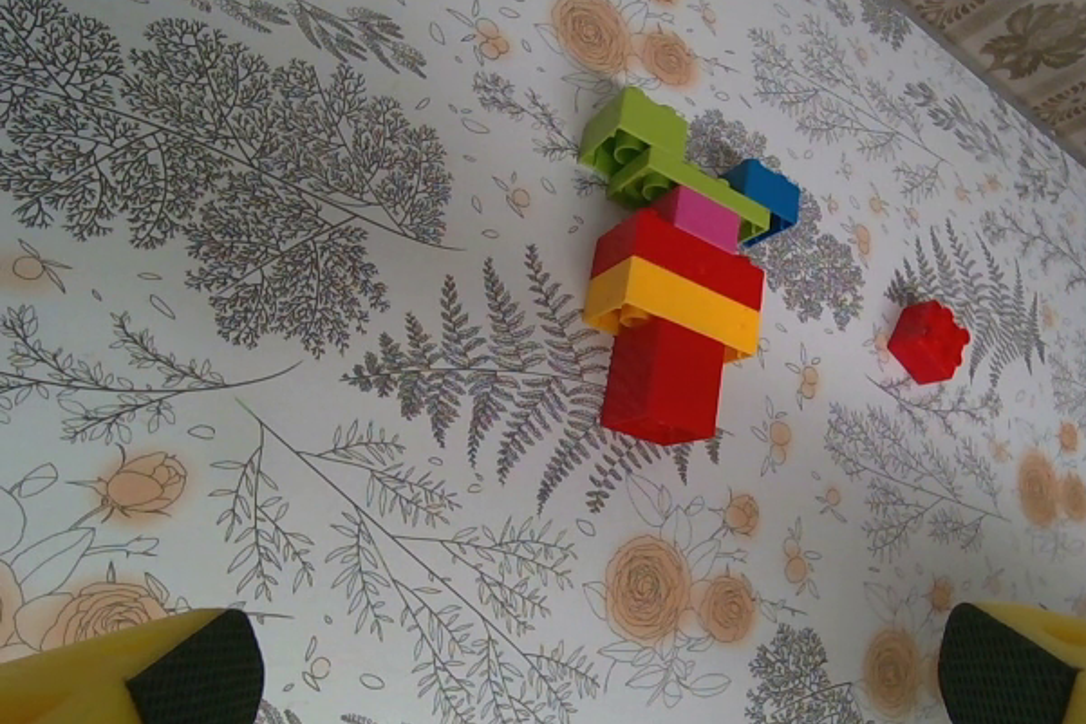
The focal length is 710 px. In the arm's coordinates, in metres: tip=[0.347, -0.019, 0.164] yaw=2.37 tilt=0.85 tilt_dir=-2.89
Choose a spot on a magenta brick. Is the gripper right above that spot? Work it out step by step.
Magenta brick: pixel (683, 208)
Going straight down, the gripper lands at: (350, 595)
Gap right in the image ≈ 0.109 m
Gap up in the image ≈ 0.143 m
Image right, in the arm's axes = (cos(yaw), sin(yaw)) = (cos(2.37), sin(2.37)) = (-0.717, 0.697)
Image up, in the arm's axes = (-sin(yaw), cos(yaw)) = (-0.697, -0.717)
Move = gap right · image right + gap up · image up = 0.109 · (-0.717, 0.697) + 0.143 · (-0.697, -0.717) = (-0.178, -0.027) m
Target = tip + move = (0.347, -0.019) + (-0.178, -0.027) = (0.169, -0.046) m
Distance to move = √((-0.178)² + (-0.027)²) = 0.180 m
Lined up (within 0.02 m)? 0.180 ≥ 0.02, so no
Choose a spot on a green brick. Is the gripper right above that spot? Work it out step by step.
Green brick: pixel (633, 123)
Going straight down, the gripper lands at: (350, 595)
Gap right in the image ≈ 0.086 m
Gap up in the image ≈ 0.174 m
Image right, in the arm's axes = (cos(yaw), sin(yaw)) = (cos(2.37), sin(2.37)) = (-0.717, 0.697)
Image up, in the arm's axes = (-sin(yaw), cos(yaw)) = (-0.697, -0.717)
Move = gap right · image right + gap up · image up = 0.086 · (-0.717, 0.697) + 0.174 · (-0.697, -0.717) = (-0.183, -0.065) m
Target = tip + move = (0.347, -0.019) + (-0.183, -0.065) = (0.164, -0.084) m
Distance to move = √((-0.183)² + (-0.065)²) = 0.194 m
Lined up (within 0.02 m)? 0.194 ≥ 0.02, so no
